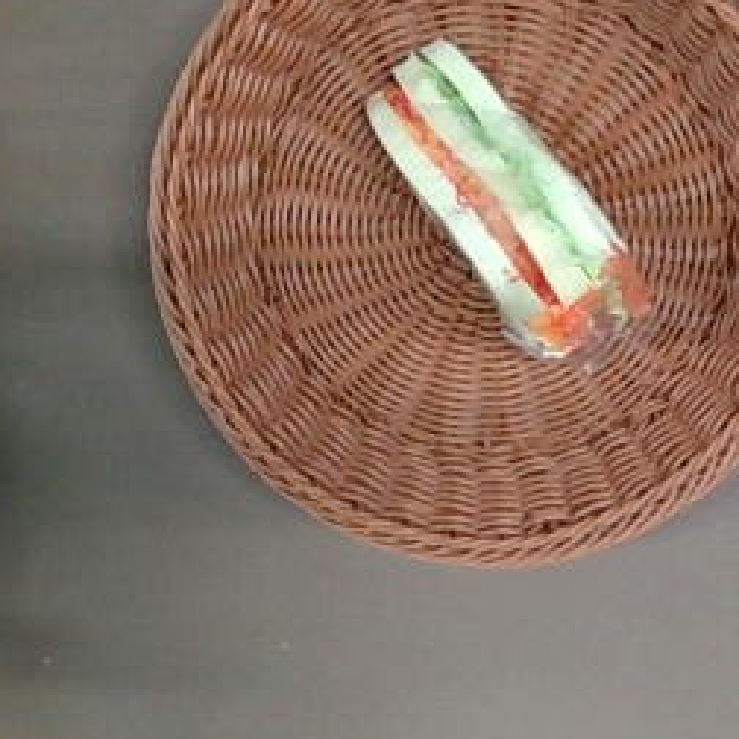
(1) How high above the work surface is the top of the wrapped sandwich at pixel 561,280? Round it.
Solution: 13 centimeters.
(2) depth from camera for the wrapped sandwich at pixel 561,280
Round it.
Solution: 41 centimeters.
